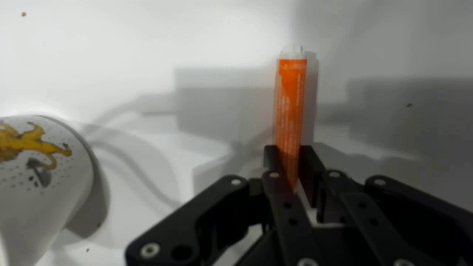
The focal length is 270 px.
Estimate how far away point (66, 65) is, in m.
0.171
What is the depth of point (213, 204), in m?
0.104
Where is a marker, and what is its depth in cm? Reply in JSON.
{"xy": [291, 100], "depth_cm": 15.8}
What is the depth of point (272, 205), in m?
0.097
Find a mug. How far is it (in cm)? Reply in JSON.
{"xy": [37, 199], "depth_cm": 12.8}
